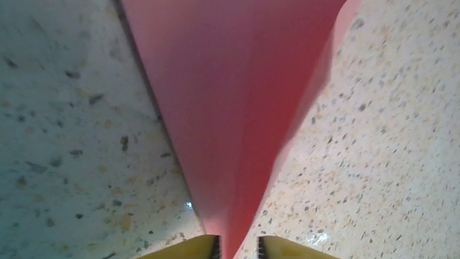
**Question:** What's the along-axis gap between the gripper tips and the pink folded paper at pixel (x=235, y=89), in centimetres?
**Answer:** 2.8 cm

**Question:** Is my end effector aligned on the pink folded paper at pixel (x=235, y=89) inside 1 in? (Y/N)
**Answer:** N

